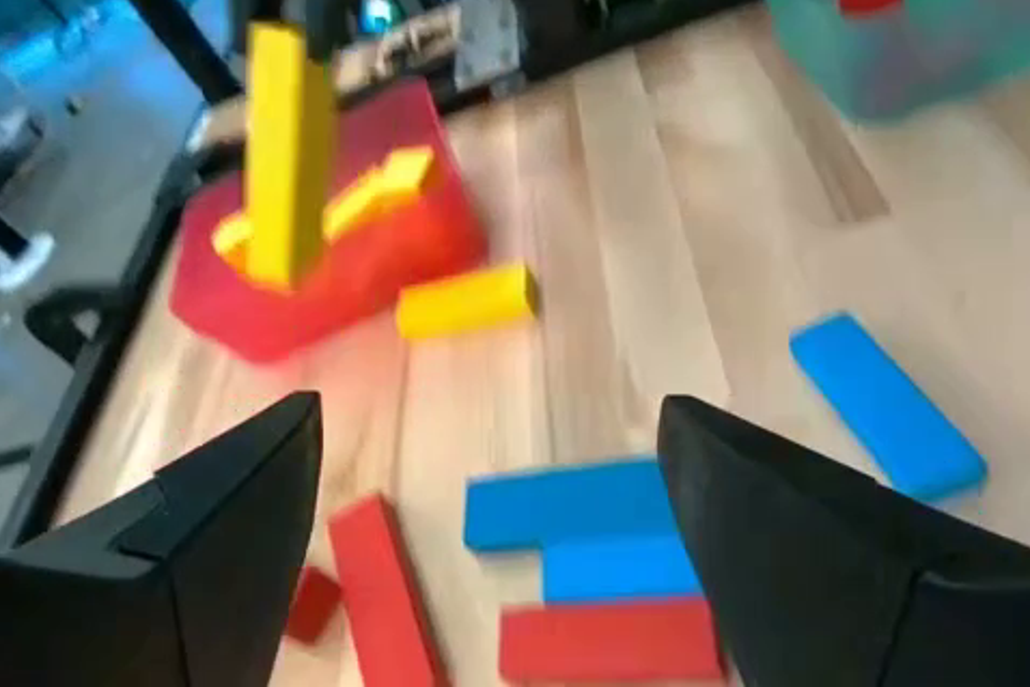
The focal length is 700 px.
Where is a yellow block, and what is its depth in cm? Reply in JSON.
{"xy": [485, 298], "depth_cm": 37.0}
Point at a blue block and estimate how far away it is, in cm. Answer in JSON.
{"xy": [931, 464], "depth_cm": 22.8}
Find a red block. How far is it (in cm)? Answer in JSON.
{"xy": [391, 625], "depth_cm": 27.7}
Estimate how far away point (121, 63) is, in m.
4.19
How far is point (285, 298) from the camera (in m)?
0.40
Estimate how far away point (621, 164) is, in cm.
41.1
